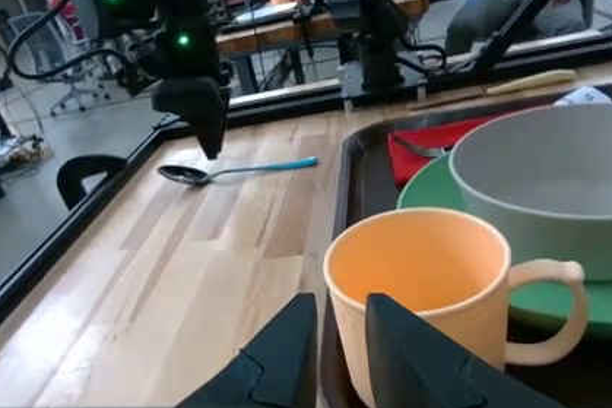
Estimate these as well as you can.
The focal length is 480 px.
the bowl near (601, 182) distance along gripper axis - 260 mm
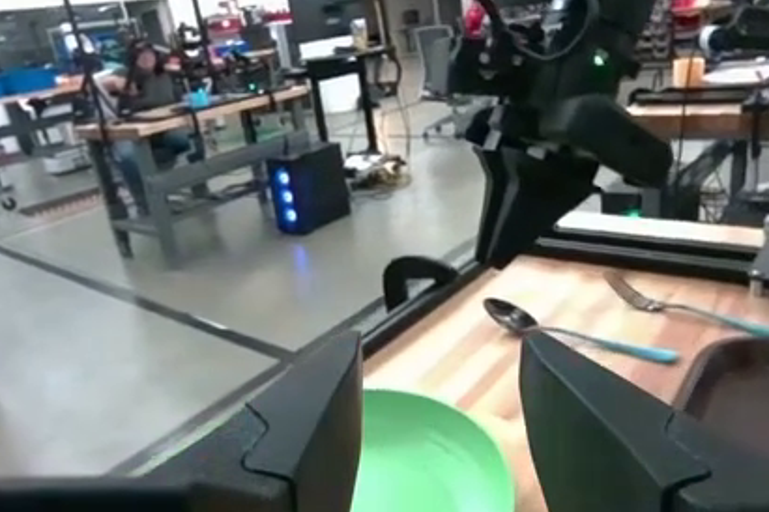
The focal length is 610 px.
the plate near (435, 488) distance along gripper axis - 269 mm
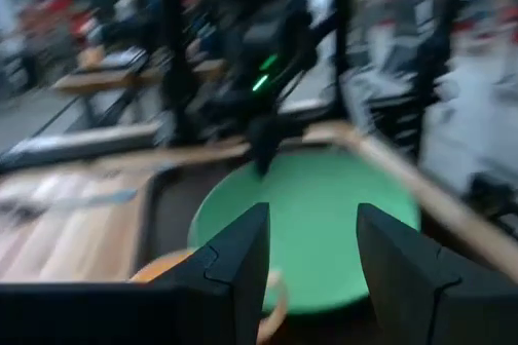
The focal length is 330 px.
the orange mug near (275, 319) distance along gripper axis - 113 mm
